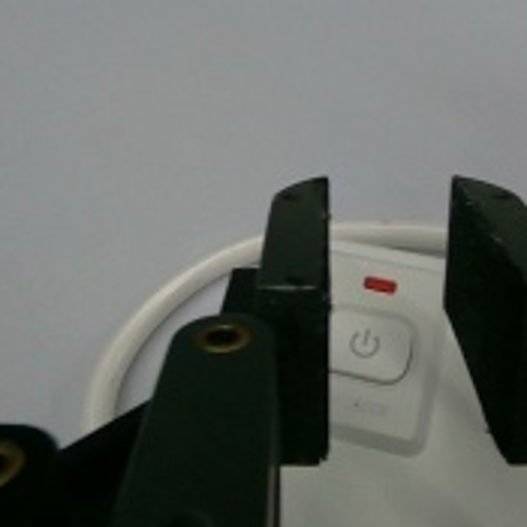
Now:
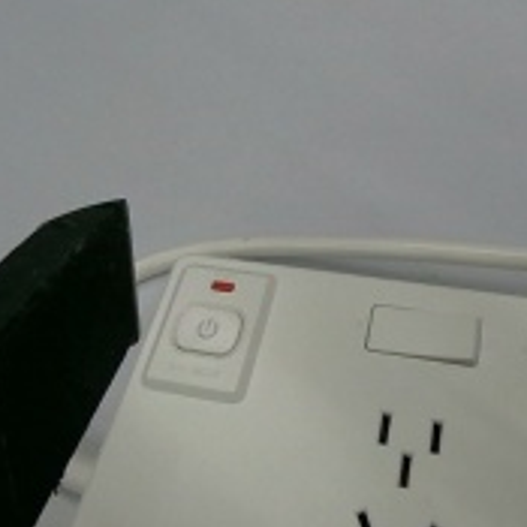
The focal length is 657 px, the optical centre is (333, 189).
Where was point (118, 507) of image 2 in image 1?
out of view
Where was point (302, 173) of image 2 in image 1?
[443, 144]
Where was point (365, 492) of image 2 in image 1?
out of view
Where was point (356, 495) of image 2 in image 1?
out of view
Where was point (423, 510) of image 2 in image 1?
out of view
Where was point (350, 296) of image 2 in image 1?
out of view
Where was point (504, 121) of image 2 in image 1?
out of view
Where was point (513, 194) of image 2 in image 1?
out of view
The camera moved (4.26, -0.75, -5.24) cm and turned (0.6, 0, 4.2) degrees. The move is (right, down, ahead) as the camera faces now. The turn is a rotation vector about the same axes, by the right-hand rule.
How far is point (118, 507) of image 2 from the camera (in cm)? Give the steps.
In image 1: out of view, so can't triangulate
Estimated depth ≈ 15.5 cm
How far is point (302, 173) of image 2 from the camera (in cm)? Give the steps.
In image 1: (443, 144)
Lens distortion: small
Without the rotation = (443, 144) rotated by (-0.6, 0, -4.2) degrees = (440, 143)
Parallax in x = 440 - 302 = 138 px
Pixels from centre = 440 - 333 = 107 px
Depth = (focal length * move right - pixels from centre * move ahead) / parallax = (657 * 4.26 - 107 * (-5.24)) / 138 = (2798.82 - (-560.68)) / 138 = 3359.5 / 138 = 24.3 cm
